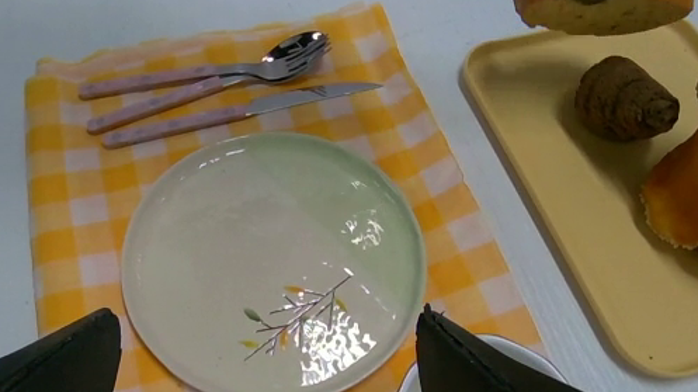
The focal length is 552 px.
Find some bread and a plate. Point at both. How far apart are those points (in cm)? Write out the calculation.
Bread: pixel (635, 2), depth: about 36.9 cm
Plate: pixel (263, 241), depth: about 39.6 cm
Offset in the image plane: about 30.1 cm
Depth offset = 39.6 - 36.9 = 2.7 cm
Straight-line distance = sqrt(offset in the image plane^2 + depth offset^2) = sqrt(30.1^2 + 2.7^2) = 30.2 cm
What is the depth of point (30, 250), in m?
0.401
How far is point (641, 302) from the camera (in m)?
0.381
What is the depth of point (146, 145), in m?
0.439
